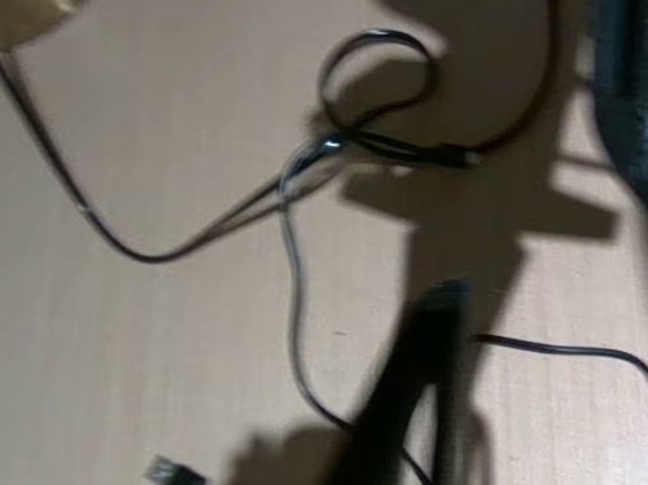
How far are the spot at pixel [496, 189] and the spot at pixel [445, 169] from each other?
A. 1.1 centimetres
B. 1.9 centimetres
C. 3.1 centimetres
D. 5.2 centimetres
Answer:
C.
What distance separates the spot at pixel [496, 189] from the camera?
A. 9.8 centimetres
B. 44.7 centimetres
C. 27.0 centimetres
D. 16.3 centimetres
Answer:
B.
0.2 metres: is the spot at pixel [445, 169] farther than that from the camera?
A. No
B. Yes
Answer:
B.
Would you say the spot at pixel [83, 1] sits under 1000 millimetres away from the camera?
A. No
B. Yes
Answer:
B.
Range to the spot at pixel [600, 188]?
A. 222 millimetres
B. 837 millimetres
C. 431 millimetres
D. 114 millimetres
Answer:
C.
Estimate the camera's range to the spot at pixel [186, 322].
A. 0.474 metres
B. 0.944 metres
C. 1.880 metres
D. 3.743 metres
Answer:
A.
